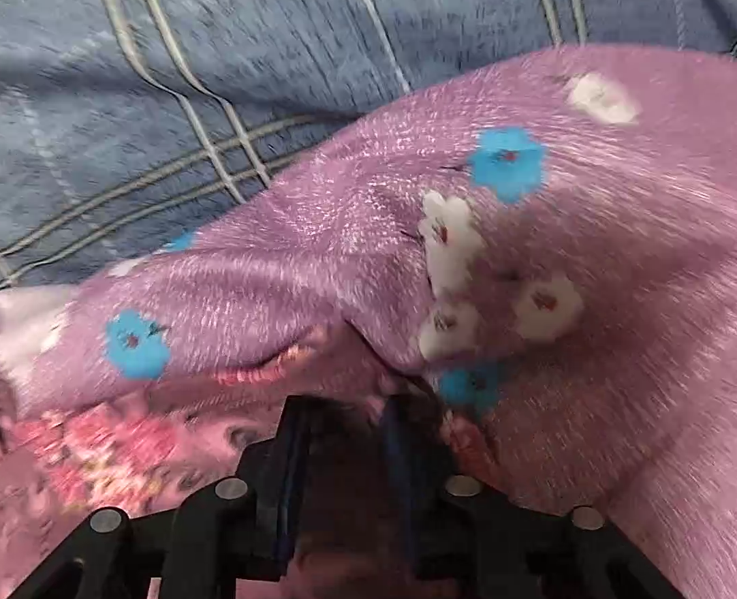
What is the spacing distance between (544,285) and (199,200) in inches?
5.79

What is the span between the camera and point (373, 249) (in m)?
0.130

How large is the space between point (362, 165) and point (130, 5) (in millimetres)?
120

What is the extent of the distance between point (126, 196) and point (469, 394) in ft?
0.551

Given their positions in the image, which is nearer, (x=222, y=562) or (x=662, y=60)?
(x=222, y=562)

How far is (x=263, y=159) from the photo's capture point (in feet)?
0.557

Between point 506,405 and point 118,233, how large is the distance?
0.601 ft

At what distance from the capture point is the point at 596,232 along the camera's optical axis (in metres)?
0.103

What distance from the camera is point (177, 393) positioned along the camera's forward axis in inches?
5.31

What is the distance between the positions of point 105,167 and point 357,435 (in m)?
0.158

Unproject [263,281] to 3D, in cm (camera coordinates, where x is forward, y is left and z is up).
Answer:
(13.4, 3.4, 0.6)

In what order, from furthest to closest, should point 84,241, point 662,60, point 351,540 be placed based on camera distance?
point 84,241
point 662,60
point 351,540

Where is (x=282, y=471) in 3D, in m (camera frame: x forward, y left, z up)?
(0.085, 0.018, -0.038)

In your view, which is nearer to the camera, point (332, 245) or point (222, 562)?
point (222, 562)

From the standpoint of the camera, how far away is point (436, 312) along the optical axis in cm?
12.1

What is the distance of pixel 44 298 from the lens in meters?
0.170

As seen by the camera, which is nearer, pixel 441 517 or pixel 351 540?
pixel 441 517

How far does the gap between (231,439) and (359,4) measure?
166 mm

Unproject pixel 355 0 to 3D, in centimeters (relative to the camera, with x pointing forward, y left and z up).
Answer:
(13.4, 0.3, 11.8)

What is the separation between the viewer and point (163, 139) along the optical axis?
15.5 cm

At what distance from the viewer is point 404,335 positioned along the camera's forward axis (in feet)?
0.405

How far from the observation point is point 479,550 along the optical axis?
62 mm

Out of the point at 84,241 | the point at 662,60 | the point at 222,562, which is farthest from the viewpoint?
the point at 84,241
